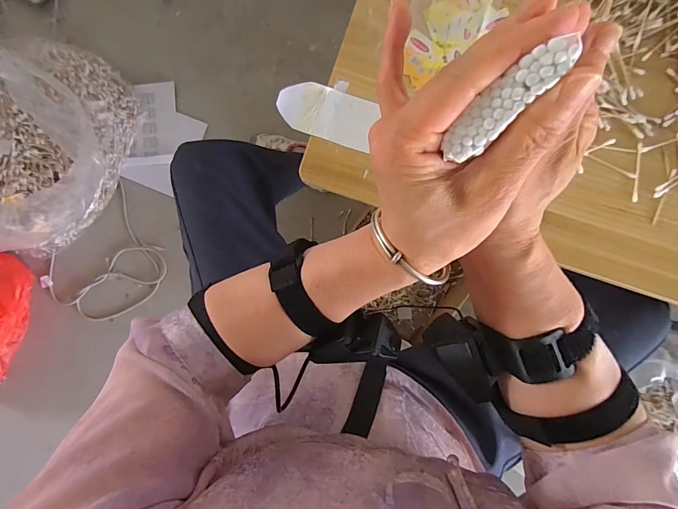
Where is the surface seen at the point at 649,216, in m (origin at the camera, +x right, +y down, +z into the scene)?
(0.381, -0.048, 0.503)

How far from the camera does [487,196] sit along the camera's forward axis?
17.8 cm

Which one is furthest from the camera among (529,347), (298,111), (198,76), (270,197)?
(198,76)

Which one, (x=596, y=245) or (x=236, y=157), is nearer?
(x=596, y=245)

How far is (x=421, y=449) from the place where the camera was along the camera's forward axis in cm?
35.2

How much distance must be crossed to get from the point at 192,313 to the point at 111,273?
871 mm

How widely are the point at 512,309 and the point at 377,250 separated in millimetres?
102

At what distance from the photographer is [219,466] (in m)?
0.25

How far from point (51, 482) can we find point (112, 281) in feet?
3.04

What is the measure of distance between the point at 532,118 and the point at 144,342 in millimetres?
267

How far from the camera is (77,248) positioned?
38.79 inches

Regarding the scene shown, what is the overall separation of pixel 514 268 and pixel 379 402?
0.20 meters

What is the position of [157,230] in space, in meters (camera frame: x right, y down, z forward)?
(-0.505, -0.066, 0.975)

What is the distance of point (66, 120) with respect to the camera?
0.81 meters

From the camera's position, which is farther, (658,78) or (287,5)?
(287,5)

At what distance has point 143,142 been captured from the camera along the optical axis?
3.213ft

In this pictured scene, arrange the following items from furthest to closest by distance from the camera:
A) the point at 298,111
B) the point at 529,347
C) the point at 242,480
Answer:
the point at 298,111 → the point at 529,347 → the point at 242,480

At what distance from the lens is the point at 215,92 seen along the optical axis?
0.98 m

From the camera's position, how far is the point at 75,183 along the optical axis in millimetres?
839

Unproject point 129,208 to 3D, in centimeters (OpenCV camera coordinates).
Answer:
(-58.8, -13.0, 97.6)

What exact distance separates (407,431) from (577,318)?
7.39 inches

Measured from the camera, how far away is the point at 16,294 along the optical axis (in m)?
0.84

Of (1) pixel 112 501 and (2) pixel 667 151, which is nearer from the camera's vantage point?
(1) pixel 112 501
